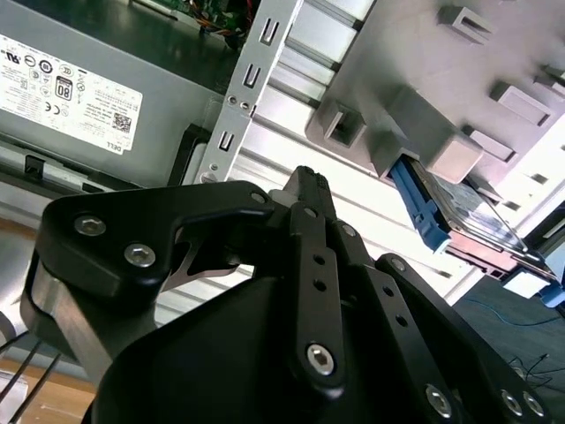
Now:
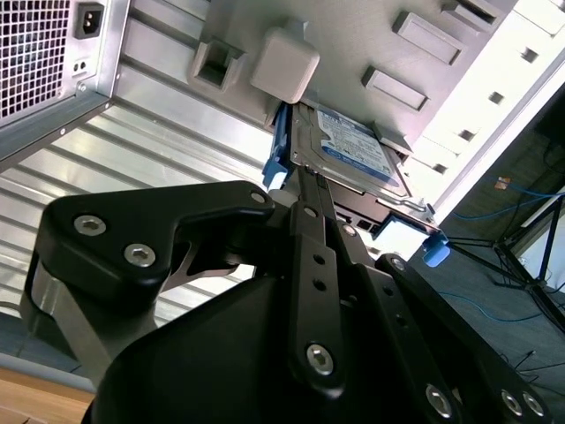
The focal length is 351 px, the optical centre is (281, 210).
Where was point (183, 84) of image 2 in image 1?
[300, 137]
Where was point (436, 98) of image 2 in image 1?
[522, 151]
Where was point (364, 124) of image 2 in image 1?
hidden
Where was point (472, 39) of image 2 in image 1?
[558, 104]
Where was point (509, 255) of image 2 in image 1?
hidden
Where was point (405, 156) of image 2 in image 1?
[496, 202]
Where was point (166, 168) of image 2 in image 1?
hidden
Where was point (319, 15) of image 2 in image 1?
[429, 85]
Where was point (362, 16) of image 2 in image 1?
[467, 86]
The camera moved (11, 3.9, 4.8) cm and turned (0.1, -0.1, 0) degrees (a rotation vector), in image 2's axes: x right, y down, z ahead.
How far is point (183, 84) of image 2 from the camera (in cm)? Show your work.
Match in image 1: (300, 137)
Lens distortion: small
With the camera's turn undone = (300, 137) rotated by (-0.1, 0.1, 0) degrees = (301, 138)
Disparity in x = 301 - 183 = 118 px
Pixels from centre = 301 - 281 = 20 px
Depth = (focal length × move right - pixels from centre × move ahead) / disparity = (351 × 11 - 20 × 4.8) / 118 = (3861 - 96) / 118 = 3765 / 118 = 31.9 cm
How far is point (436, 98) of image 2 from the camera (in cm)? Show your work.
Match in image 1: (522, 151)
Lens distortion: small
With the camera's turn undone = (522, 151) rotated by (-0.1, 0.1, 0) degrees = (523, 152)
Disparity in x = 523 - 436 = 87 px
Pixels from centre = 523 - 281 = 242 px
Depth = (focal length × move right - pixels from centre × move ahead) / disparity = (351 × 11 - 242 × 4.8) / 87 = (3861 - 1161.6) / 87 = 2699.4 / 87 = 31.0 cm
